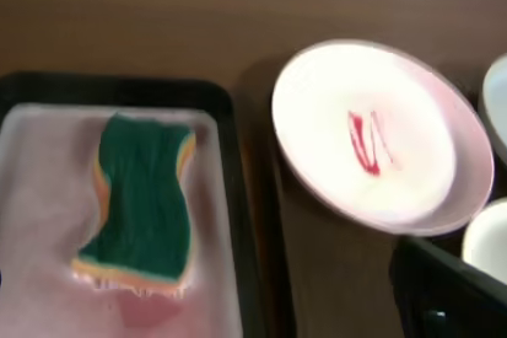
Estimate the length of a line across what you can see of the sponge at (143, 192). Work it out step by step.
Real size ~ 11.1 cm
Opposite edges: (129, 277), (155, 122)
Apparent size = sqrt((155 - 129)**2 + (277 - 122)**2) = 157 px
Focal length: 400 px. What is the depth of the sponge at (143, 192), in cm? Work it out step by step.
Depth = focal length * real size / apparent size = 400 * 11.1 / 157 = 28.3 cm
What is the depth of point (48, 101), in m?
0.331
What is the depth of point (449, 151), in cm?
34.7
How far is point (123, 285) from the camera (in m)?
0.246
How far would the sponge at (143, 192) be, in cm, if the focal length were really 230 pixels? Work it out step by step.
Depth = focal length * real size / apparent size = 230 * 11.1 / 157 = 16.3 cm
